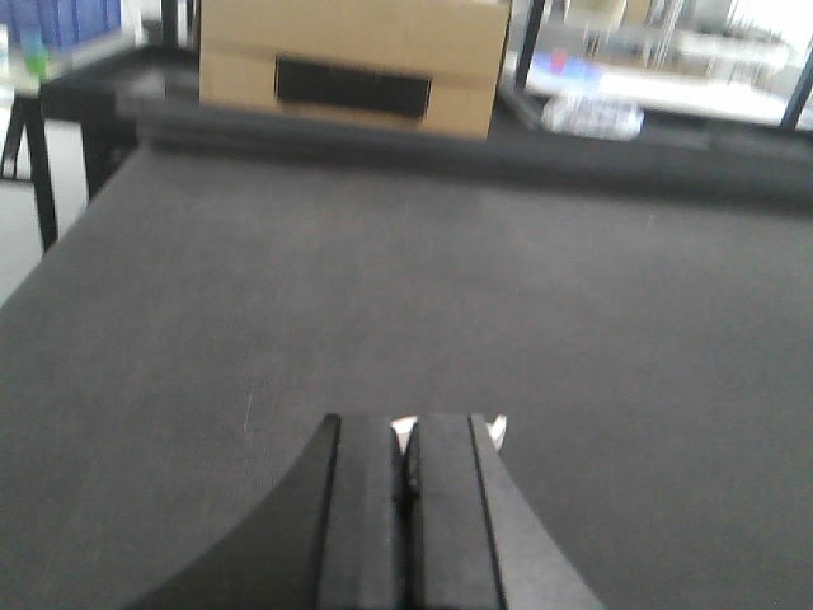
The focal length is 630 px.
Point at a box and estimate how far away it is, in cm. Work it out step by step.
Pixel: (402, 64)
Endpoints: (200, 57), (500, 70)
Span in pixels = sqrt((500 - 200)^2 + (70 - 57)^2) = 300 px
True span ≈ 45.8 cm
Distance = focal length * true span / span in pixels = 630 * 45.8 / 300 = 96.2 cm
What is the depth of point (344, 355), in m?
0.575
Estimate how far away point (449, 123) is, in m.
1.022
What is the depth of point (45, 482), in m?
0.410
